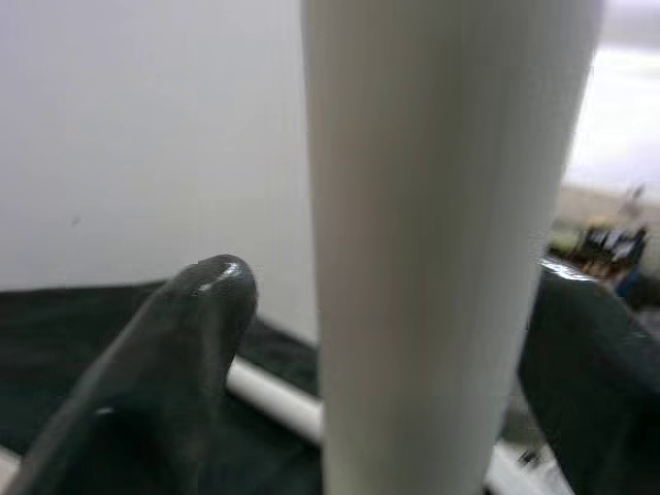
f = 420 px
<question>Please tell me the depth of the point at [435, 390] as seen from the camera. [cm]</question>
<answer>I'd say 6.8 centimetres.</answer>
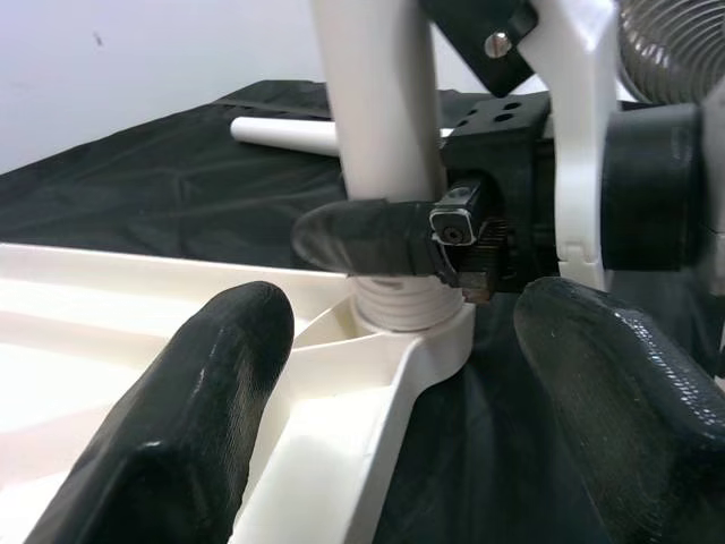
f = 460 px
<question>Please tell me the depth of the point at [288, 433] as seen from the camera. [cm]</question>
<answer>I'd say 17.9 centimetres.</answer>
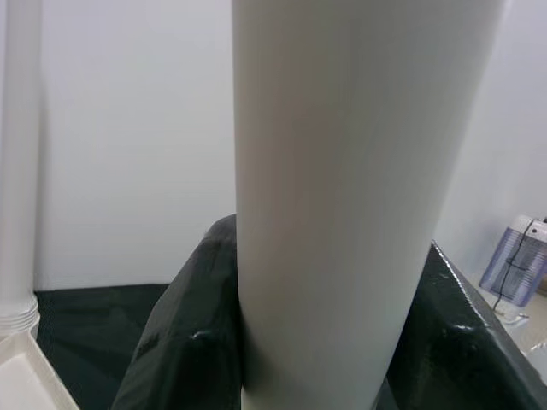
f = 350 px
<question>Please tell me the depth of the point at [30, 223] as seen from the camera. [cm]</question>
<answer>I'd say 47.8 centimetres.</answer>
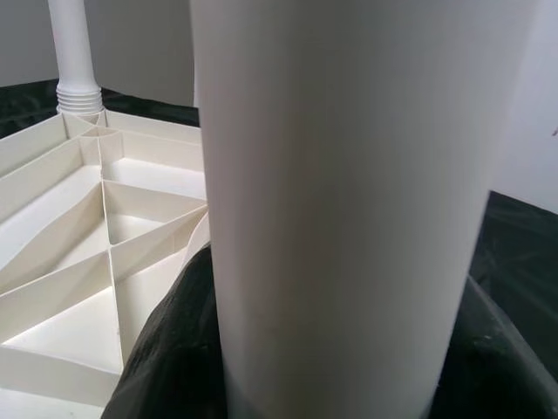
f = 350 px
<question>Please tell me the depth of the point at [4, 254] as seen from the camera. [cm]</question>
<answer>I'd say 23.6 centimetres.</answer>
